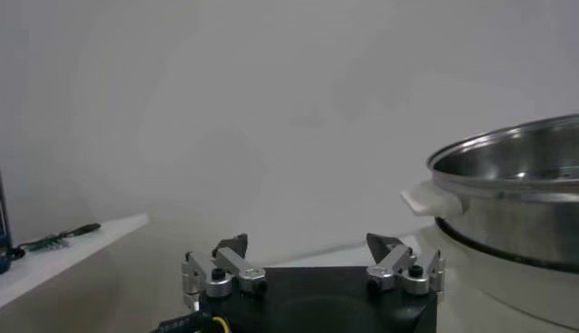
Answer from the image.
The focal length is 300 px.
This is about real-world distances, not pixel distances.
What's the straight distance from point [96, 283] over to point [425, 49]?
97.5 centimeters
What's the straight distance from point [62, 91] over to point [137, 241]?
39.1 centimeters
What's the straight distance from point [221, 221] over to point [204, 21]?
44.8 centimeters
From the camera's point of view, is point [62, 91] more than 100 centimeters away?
no
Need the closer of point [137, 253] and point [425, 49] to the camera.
point [425, 49]
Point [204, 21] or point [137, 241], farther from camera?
point [137, 241]
